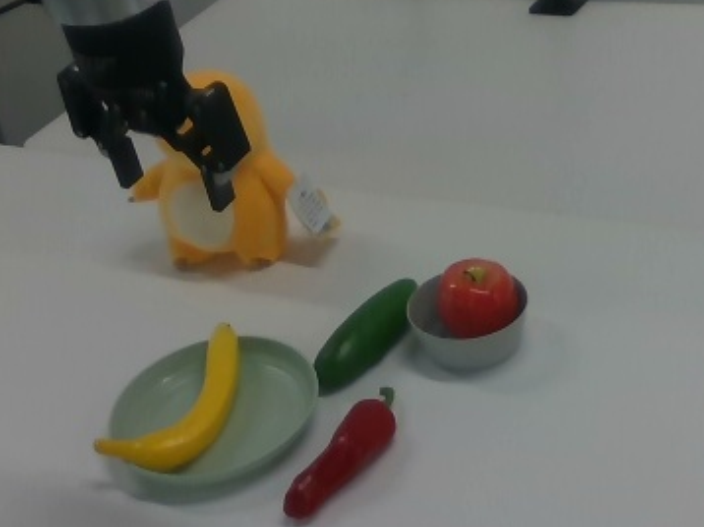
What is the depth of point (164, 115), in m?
0.848
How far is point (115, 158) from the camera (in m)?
0.915
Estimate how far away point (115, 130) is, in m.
0.882
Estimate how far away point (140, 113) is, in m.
0.847
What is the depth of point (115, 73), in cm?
81.0
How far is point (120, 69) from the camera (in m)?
0.808
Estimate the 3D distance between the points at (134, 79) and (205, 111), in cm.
5.2
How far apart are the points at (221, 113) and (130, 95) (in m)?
0.072
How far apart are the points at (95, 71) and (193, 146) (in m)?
0.087
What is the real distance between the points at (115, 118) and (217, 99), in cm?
9.0
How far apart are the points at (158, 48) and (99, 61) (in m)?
0.041
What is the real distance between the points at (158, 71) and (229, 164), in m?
0.081
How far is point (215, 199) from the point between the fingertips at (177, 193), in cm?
5.2
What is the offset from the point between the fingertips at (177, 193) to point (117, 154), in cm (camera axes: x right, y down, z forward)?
-4.6, -3.0, -0.4
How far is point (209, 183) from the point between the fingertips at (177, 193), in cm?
5.7
